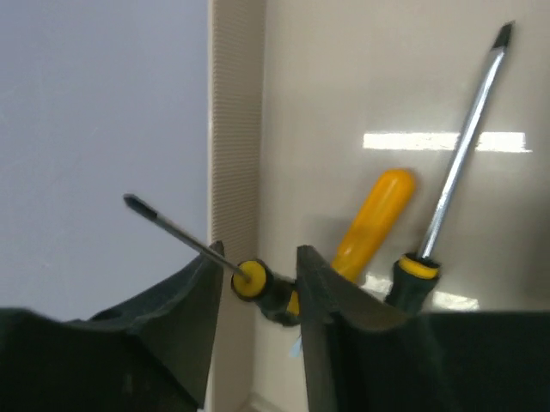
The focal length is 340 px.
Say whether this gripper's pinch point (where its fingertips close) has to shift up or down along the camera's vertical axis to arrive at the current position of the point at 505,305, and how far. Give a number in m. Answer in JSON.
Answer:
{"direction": "down", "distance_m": 0.023}

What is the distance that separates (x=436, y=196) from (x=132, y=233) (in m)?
0.339

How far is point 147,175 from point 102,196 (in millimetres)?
52

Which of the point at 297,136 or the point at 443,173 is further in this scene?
the point at 297,136

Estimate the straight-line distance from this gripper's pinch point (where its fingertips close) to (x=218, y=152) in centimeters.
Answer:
6.5

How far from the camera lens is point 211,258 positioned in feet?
0.399

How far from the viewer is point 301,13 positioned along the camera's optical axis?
0.179 meters

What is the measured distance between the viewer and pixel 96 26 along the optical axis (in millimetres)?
327

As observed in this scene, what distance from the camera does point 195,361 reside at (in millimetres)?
93

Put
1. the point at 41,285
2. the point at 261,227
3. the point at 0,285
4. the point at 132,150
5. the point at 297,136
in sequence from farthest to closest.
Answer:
the point at 132,150 > the point at 41,285 > the point at 0,285 > the point at 261,227 > the point at 297,136

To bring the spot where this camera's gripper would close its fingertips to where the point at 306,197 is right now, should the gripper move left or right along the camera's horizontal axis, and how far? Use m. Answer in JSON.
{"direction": "right", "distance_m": 0.023}

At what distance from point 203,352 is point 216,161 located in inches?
4.16

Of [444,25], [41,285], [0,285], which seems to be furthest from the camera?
[41,285]

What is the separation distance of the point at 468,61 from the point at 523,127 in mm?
35

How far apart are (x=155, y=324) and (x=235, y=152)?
0.139 metres

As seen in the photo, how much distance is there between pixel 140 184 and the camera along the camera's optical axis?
0.376 m

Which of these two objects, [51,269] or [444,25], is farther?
[51,269]

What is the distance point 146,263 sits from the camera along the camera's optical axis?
0.405m

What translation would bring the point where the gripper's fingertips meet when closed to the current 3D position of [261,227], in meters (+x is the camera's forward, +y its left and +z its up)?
(0.071, 0.004, 0.007)

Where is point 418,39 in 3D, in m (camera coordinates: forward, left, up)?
(0.147, -0.062, 0.075)

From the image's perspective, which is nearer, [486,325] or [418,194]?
[486,325]

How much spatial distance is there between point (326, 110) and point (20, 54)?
28.0 cm

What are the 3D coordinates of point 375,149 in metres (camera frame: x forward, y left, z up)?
(0.167, -0.049, 0.030)

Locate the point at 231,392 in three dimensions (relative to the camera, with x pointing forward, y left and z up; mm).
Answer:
(237, 32, -129)

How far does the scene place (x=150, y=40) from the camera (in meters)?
0.319

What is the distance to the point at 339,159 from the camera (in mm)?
179

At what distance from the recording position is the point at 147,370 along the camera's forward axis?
0.060 m
